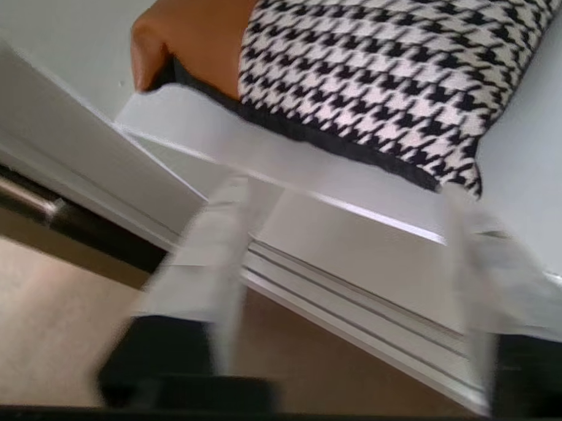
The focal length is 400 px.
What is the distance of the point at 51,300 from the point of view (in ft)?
4.148

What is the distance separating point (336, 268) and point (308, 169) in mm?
476

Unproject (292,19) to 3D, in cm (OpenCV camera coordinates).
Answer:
(0.9, -15.4, 31.8)

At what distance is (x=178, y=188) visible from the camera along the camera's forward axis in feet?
2.436

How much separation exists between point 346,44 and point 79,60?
0.437 meters

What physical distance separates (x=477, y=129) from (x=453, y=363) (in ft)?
1.834

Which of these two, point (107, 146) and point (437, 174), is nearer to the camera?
point (437, 174)

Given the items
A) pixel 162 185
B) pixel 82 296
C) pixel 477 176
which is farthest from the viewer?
pixel 82 296

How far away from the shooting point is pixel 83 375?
1099 millimetres

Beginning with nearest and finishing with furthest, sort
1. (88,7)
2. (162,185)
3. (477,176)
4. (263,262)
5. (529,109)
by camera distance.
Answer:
(477,176) → (529,109) → (88,7) → (162,185) → (263,262)

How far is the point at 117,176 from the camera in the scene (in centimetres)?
64.3

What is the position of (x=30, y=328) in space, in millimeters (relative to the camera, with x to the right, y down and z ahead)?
(-763, 361, 1252)

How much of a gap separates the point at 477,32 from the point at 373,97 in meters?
0.077

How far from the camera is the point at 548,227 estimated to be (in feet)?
0.883

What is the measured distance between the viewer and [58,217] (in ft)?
2.439

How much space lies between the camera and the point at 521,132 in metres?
0.300

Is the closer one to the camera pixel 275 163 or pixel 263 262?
pixel 275 163

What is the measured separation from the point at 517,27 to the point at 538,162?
0.100m

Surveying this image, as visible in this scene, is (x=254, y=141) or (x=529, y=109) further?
(x=254, y=141)

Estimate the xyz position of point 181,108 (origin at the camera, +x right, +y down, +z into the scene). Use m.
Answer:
(-0.131, -0.136, 0.535)

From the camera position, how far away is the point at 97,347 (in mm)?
1113

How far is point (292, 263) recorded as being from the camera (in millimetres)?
886

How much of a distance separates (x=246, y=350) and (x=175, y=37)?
70.9cm
